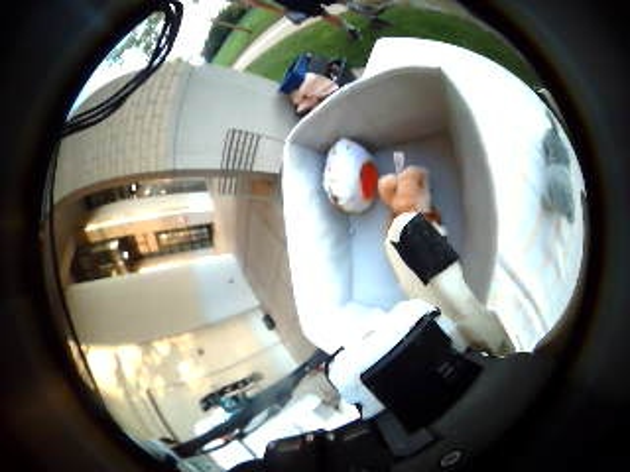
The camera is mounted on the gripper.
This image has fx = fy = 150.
Is pixel [441, 176] or is pixel [182, 266] the farther one from the camera?
[A] pixel [441, 176]
[B] pixel [182, 266]
[B]
Which is farther from the spot the photo was taken from, pixel [264, 354] or pixel [239, 221]?
[A] pixel [239, 221]
[B] pixel [264, 354]
[A]
How far is pixel [422, 207] from me, looking through this camera?
[A] 0.74 m
[B] 0.17 m
[C] 0.36 m
[B]
depth of pixel [278, 242]
[A] 2.04 m
[B] 0.66 m
[C] 1.16 m
[D] 0.38 m
[A]
Guess how far pixel [286, 331] is from the lens.
[A] 4.93 m
[B] 3.41 m
[C] 2.36 m
[C]
So how far is pixel [422, 207] from pixel [239, 221]?
[A] 1.65 m
[B] 3.55 m
[B]
